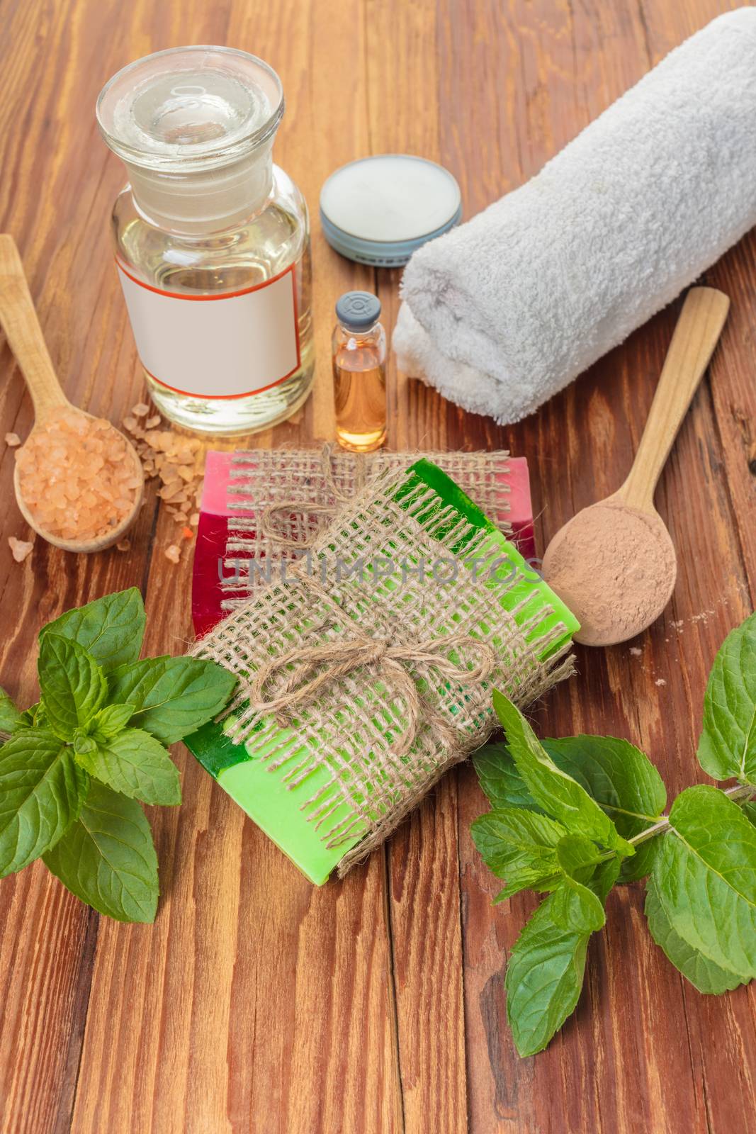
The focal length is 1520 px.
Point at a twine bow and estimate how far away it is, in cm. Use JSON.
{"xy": [383, 663], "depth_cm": 37.1}
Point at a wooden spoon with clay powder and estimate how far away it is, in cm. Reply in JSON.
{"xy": [628, 521], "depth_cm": 41.9}
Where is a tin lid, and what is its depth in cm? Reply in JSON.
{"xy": [387, 208], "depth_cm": 48.5}
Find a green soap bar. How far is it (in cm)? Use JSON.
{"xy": [295, 799], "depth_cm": 36.2}
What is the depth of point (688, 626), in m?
0.417
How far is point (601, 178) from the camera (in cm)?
43.5
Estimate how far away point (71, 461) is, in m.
0.425
